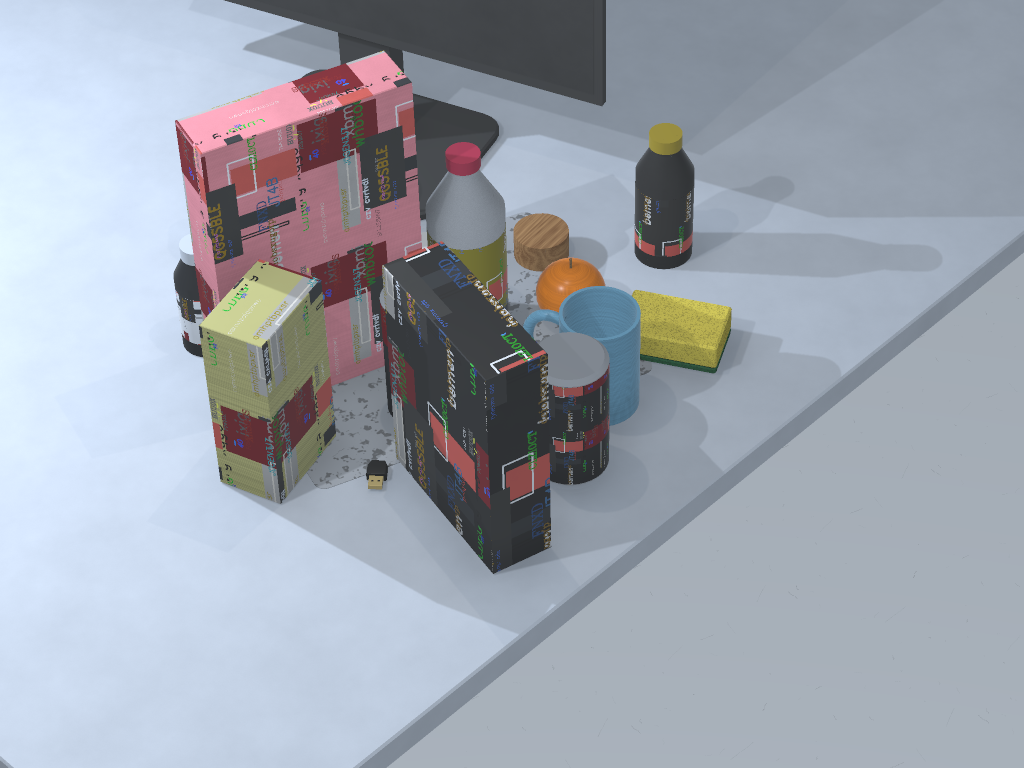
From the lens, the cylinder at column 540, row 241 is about 240 centimetres away.
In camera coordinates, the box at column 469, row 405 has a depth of 204 centimetres.
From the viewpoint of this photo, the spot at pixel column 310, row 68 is 265 centimetres away.
